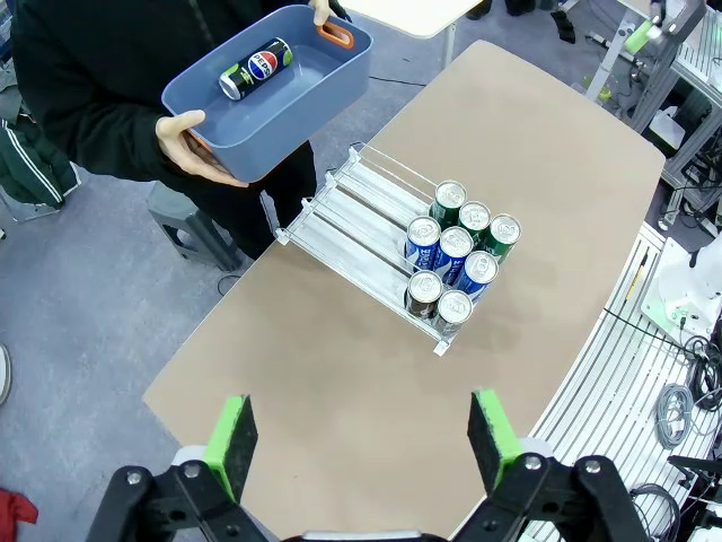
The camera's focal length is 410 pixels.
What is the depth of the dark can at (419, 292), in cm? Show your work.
Physical size ~ 4.6 cm
Edges: (409, 288), (437, 299)
Size in pixels = sqrt((437 - 409)**2 + (299 - 288)**2) = 30 px
Distance from the camera = focal length * physical size / size in pixels = 410 * 4.6 / 30 = 62.9 cm
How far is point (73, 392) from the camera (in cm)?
154.5
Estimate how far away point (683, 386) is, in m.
0.731
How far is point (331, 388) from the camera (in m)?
0.680
